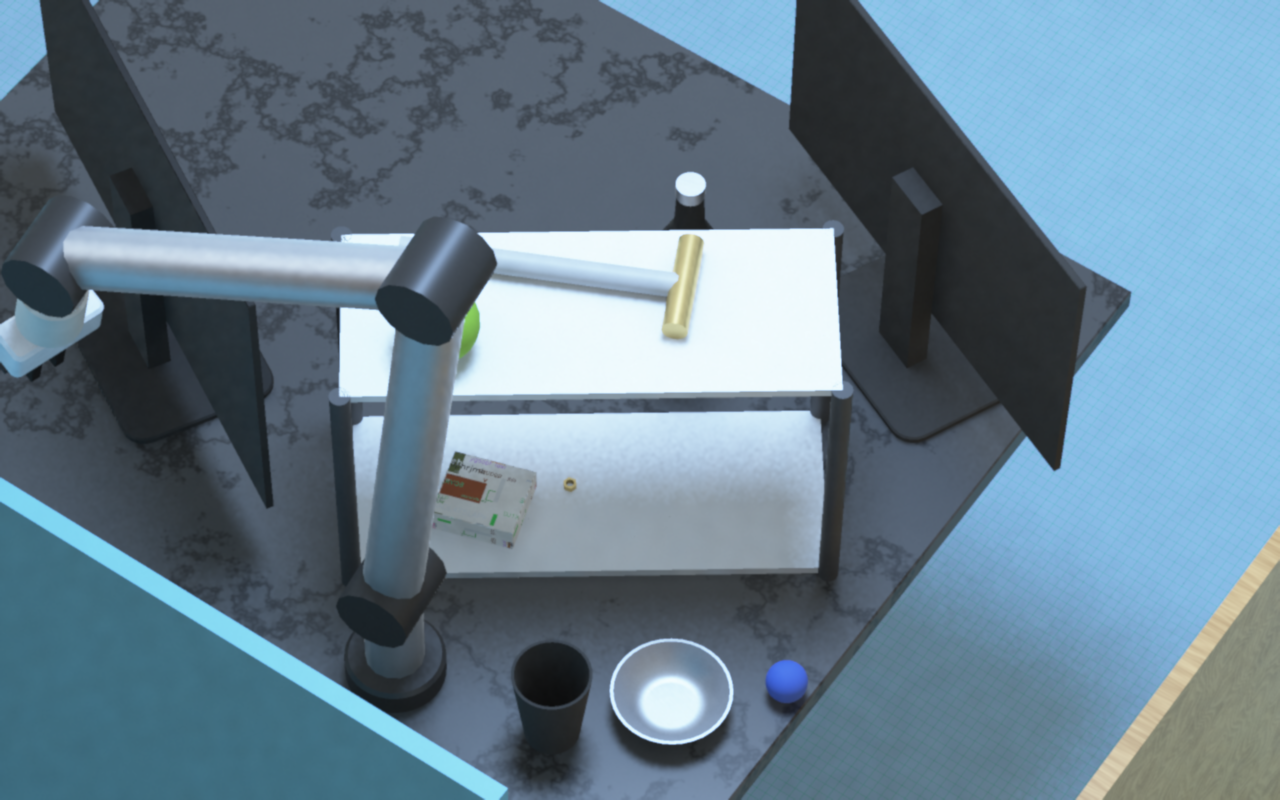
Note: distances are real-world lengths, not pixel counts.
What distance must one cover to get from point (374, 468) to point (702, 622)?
0.384m

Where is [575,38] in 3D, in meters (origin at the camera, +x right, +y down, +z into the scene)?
(-0.071, -0.400, 5.470)

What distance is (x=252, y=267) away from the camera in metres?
4.477

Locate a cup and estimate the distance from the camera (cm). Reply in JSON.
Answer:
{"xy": [551, 693], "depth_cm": 496.0}

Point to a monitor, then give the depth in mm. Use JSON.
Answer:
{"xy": [150, 337], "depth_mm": 5155}

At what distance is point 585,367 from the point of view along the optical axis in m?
4.816

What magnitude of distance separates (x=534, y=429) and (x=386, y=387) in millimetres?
387

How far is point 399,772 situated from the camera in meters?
4.327

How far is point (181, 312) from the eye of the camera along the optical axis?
199.13 inches

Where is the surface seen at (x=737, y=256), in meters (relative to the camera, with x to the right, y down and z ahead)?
(0.096, -0.142, 4.895)

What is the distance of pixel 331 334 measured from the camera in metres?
5.239

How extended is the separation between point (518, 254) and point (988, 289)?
1.602 feet

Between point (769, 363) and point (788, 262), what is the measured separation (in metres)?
0.124

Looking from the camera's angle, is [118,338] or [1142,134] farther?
[1142,134]

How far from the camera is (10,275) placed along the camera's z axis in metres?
4.623

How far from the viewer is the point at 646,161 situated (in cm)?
537.4

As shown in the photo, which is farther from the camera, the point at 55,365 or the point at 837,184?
the point at 837,184

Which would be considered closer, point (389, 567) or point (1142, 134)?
point (389, 567)

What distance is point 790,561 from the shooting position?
507.1 cm
